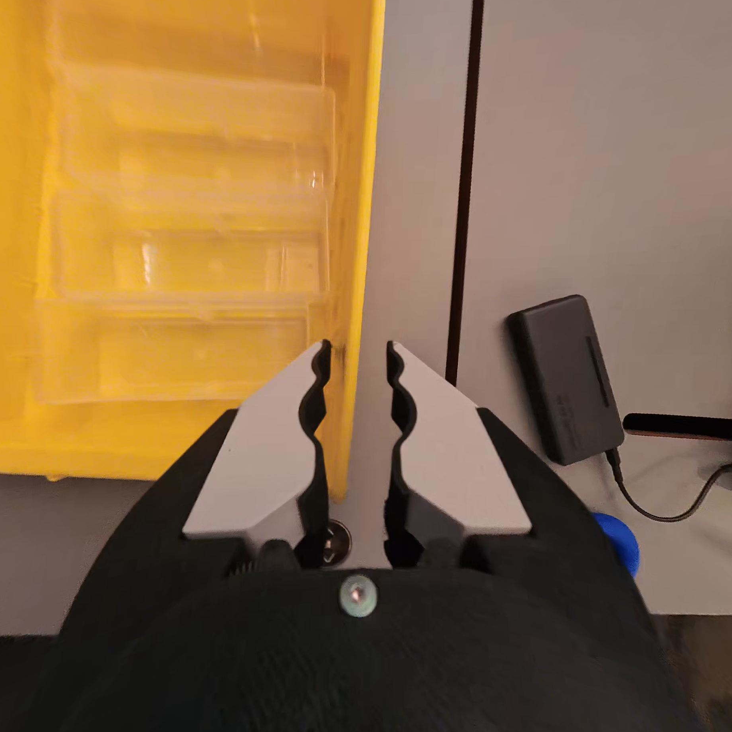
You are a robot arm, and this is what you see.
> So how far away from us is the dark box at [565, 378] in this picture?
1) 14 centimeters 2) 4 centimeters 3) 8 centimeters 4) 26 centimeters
4
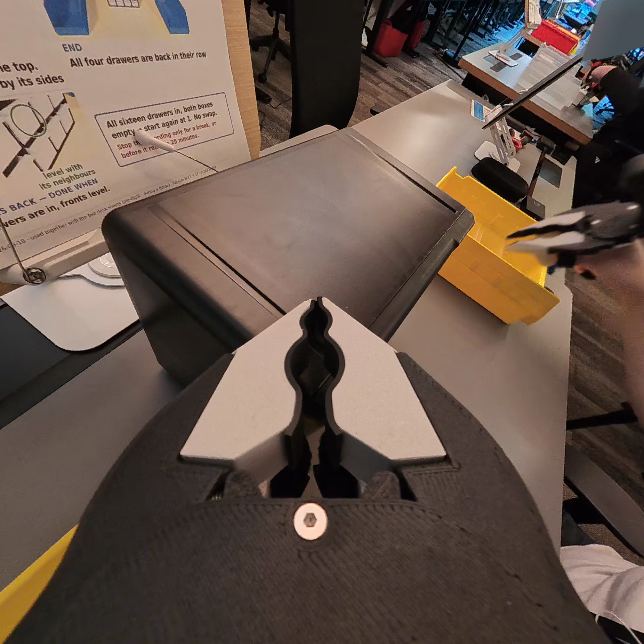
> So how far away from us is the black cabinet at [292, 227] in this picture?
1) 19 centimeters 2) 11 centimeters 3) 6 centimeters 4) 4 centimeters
1
